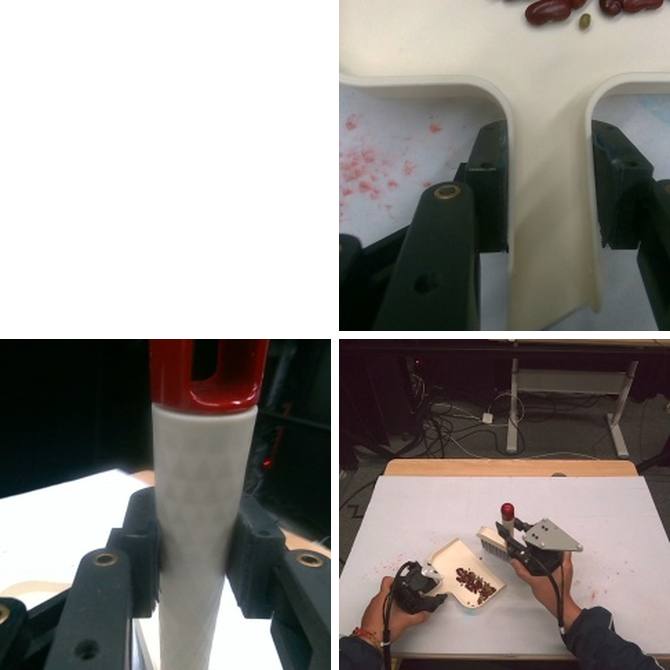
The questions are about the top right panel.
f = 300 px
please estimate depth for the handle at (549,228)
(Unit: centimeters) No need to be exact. The camera is 10 centimeters from the handle at (549,228).
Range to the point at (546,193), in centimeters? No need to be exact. The depth is 10 centimeters.
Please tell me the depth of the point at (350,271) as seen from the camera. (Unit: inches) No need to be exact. It's roughly 2 inches from the lens.
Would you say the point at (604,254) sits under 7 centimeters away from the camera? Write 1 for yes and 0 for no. 0
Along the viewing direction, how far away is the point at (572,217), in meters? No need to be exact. Roughly 0.10 meters from the viewpoint.
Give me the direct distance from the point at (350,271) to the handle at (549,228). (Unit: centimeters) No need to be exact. It's about 6 centimeters.
